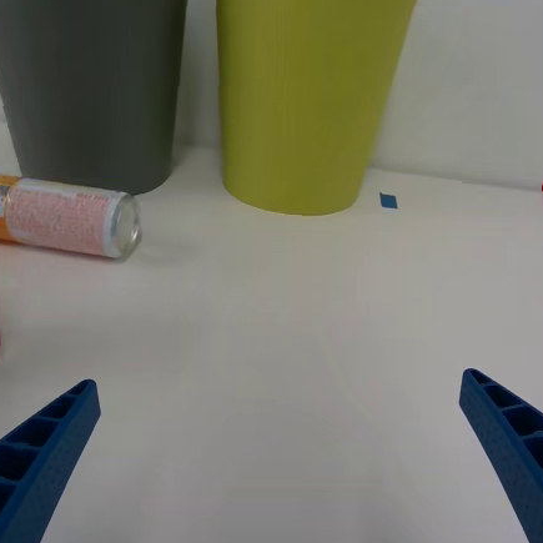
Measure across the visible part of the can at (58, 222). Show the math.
Real size ≈ 5.1 cm
Opposite edges: (55, 249), (64, 185)
Apparent size = √((64 − 55)² + (249 − 185)²) = 65 px
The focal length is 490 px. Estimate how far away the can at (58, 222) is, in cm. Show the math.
Distance = focal length × real size ÷ apparent size = 490 × 5.1 ÷ 65 = 38.4 cm
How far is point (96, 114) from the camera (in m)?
0.441
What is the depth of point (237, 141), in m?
0.494
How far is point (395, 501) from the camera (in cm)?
23.6
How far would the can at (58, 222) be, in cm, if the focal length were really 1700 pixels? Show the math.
Distance = focal length × real size ÷ apparent size = 1700 × 5.1 ÷ 65 = 133.4 cm
